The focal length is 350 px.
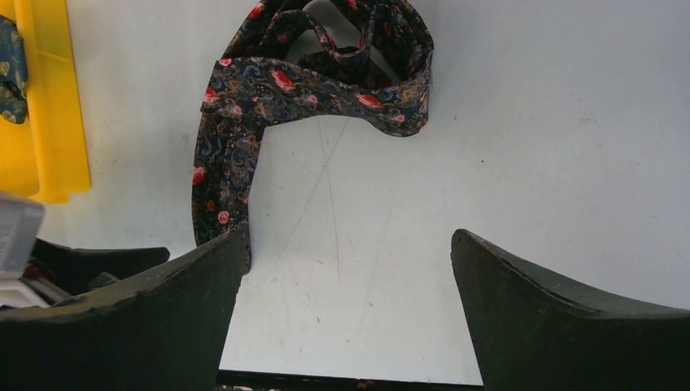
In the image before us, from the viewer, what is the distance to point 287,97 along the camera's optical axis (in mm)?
317

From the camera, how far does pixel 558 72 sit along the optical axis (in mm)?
271

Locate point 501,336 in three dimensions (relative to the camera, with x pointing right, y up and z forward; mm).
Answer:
(44, -40, 101)

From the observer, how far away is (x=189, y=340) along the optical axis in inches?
3.89

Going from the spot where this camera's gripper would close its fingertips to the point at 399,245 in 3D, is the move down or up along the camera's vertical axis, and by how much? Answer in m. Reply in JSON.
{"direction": "down", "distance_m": 0.027}

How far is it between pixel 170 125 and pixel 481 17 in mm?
350

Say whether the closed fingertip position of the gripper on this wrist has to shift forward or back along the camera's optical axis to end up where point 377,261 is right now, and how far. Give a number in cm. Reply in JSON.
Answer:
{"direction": "forward", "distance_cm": 17.6}

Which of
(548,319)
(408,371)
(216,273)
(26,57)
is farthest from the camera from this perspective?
(26,57)

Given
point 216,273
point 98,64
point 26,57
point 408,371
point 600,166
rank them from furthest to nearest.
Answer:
point 98,64 → point 26,57 → point 408,371 → point 600,166 → point 216,273

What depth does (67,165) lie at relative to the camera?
1.413 feet

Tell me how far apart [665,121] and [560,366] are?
0.268 m

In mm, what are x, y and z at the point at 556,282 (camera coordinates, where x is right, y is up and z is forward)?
(53, -22, 87)

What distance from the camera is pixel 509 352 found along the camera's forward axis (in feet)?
0.313

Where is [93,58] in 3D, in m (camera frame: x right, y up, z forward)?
(-0.337, 0.182, 0.458)

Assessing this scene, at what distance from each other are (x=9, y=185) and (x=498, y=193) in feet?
2.234

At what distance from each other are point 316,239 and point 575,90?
0.836 ft

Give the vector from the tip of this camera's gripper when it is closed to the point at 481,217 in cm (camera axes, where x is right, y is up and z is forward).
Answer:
(11.2, 0.0, 14.3)

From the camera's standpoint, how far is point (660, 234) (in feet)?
0.819

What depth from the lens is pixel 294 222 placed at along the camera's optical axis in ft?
1.168

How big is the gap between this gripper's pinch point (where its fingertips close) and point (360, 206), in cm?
18.2

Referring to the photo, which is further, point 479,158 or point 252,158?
point 252,158

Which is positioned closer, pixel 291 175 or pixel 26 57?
pixel 291 175

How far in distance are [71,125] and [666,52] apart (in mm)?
616

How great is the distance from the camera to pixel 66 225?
484 millimetres

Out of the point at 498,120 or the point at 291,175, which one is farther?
the point at 291,175

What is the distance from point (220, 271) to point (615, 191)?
28.2cm

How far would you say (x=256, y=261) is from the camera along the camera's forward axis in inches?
14.68
